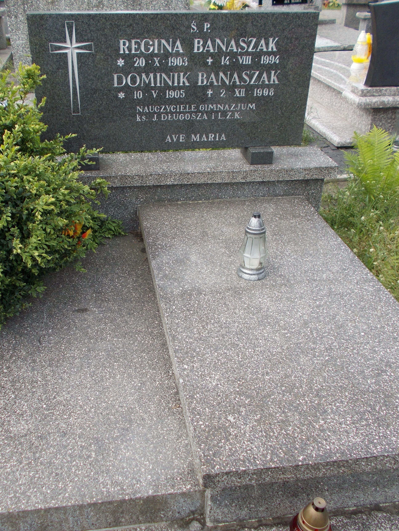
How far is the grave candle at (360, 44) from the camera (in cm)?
516.3
